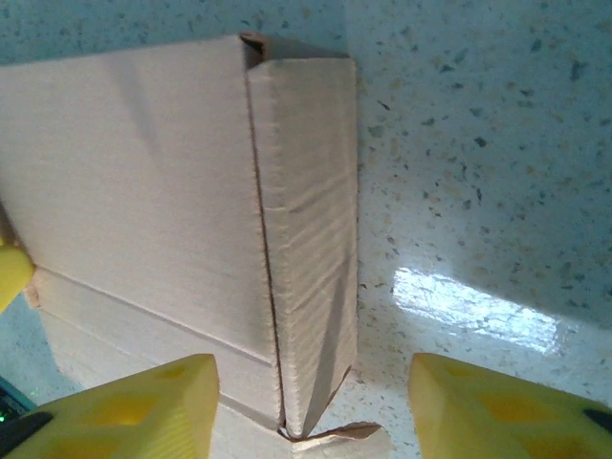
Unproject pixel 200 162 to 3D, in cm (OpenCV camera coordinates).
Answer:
(-2.5, -1.6, 8.6)

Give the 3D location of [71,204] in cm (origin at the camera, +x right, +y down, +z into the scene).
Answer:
(-8.0, -1.0, 12.6)

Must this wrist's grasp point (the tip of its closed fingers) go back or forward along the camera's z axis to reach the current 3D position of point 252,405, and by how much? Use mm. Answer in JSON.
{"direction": "forward", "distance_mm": 19}

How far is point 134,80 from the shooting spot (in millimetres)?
88

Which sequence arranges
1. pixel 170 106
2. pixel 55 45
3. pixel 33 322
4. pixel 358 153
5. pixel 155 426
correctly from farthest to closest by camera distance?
pixel 33 322 → pixel 55 45 → pixel 358 153 → pixel 170 106 → pixel 155 426

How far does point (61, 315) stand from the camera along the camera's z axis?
0.560 feet

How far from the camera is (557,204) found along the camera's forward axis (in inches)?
3.50

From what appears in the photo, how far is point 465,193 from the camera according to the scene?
0.326 feet

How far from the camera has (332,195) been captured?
0.099m

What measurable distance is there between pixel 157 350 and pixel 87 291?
4.0 centimetres

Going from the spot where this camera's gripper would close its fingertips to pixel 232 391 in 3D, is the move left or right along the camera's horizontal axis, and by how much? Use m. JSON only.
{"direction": "left", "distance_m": 0.024}

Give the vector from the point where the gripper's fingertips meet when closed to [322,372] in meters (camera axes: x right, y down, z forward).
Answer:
(0.003, 0.007, 0.019)

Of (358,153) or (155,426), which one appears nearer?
(155,426)

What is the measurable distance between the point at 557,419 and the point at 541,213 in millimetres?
50

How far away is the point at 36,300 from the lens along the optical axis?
0.180 meters

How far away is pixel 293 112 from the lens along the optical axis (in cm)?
7.8

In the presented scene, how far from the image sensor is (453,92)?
9.2cm

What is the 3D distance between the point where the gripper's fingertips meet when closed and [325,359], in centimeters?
2.0

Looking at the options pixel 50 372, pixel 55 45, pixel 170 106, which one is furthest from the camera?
pixel 50 372

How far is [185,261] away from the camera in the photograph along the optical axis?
103 millimetres

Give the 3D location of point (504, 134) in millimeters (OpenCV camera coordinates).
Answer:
(47, -24, 90)

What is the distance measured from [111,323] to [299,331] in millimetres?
91

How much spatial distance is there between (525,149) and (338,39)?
5.6 centimetres

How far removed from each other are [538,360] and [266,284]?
81mm

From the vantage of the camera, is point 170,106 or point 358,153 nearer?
point 170,106

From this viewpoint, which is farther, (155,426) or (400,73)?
(400,73)

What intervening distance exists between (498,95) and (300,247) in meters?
0.059
